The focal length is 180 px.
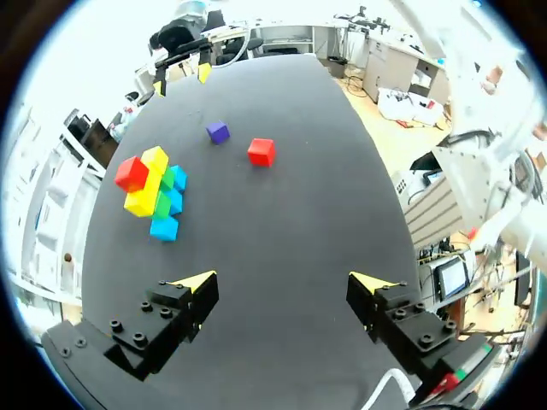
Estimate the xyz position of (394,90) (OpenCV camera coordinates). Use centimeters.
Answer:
(119.6, -126.5, 131.6)

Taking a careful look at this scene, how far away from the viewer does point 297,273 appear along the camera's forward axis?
204 millimetres

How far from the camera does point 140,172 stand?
6.22 inches

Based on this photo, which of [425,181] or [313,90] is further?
[425,181]

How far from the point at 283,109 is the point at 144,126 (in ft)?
1.423

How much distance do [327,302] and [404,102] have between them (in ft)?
6.460

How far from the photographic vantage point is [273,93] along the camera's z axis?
37.1cm

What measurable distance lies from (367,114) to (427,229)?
1481 mm

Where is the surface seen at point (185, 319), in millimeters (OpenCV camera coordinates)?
(-43, 49, 60)

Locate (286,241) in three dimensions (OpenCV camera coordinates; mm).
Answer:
(6, 40, 222)

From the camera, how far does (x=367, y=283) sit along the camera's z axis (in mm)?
87

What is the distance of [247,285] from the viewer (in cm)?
20.1

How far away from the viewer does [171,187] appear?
0.747ft

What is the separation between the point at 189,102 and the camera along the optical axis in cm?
40.2

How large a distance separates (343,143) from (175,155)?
0.323 meters

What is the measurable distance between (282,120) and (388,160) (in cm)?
125.1

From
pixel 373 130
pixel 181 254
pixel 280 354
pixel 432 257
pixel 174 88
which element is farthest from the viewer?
pixel 373 130

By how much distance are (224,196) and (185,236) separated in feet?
0.274

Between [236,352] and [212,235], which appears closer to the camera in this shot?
[236,352]

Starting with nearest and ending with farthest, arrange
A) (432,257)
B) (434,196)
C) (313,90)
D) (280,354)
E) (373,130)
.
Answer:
(280,354) → (313,90) → (434,196) → (432,257) → (373,130)

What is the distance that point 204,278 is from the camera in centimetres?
9.0

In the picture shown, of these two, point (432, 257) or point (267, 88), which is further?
point (432, 257)

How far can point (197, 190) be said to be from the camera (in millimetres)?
266
